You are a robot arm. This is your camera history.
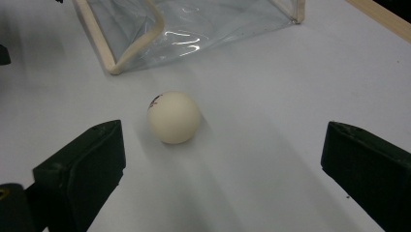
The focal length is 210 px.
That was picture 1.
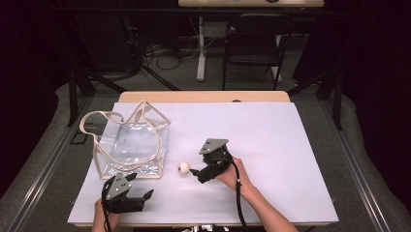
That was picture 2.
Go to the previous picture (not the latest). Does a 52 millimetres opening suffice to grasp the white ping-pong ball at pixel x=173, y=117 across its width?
yes
